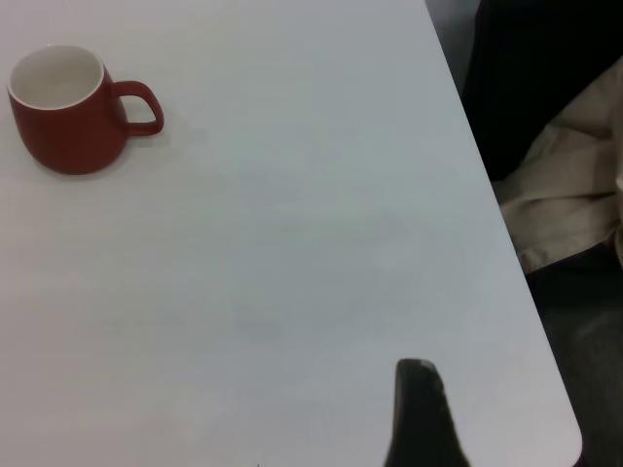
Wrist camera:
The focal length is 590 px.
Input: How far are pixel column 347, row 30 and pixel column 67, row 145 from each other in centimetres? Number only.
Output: 32.4
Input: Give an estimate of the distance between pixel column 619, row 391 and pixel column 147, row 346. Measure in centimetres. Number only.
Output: 98.0
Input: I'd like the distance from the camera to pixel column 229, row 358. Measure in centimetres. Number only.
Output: 44.5
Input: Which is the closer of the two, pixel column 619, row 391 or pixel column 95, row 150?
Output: pixel column 95, row 150
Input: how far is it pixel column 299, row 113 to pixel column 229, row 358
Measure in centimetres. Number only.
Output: 25.7
